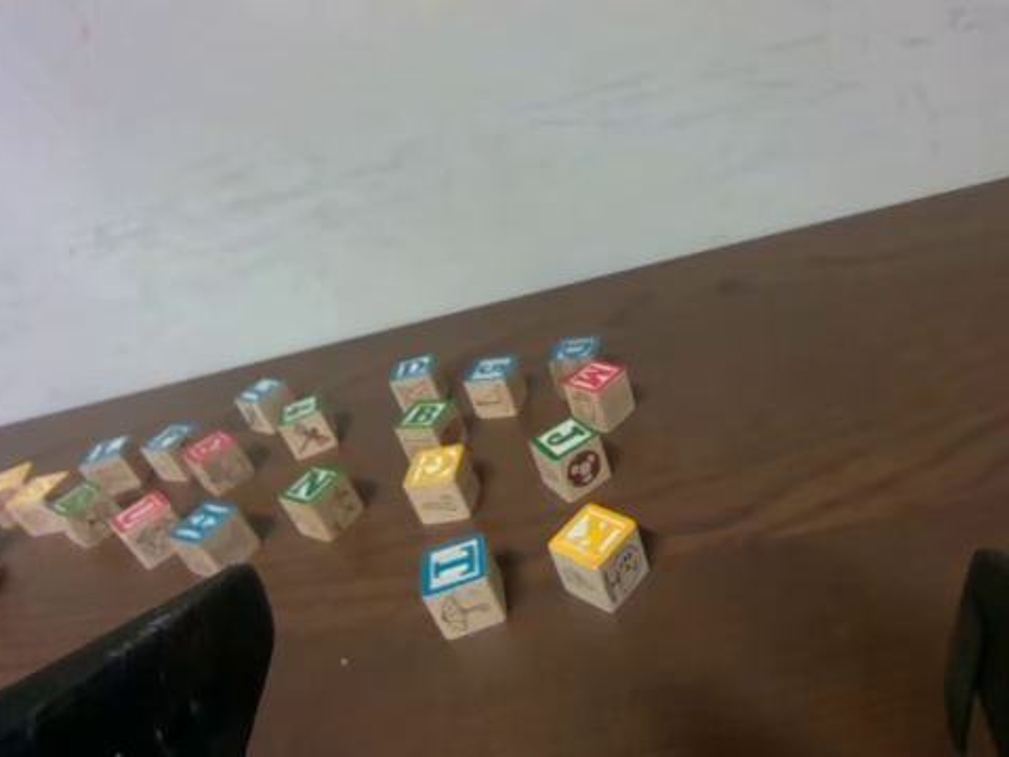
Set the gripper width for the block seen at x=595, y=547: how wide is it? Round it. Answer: Approx. 4 cm
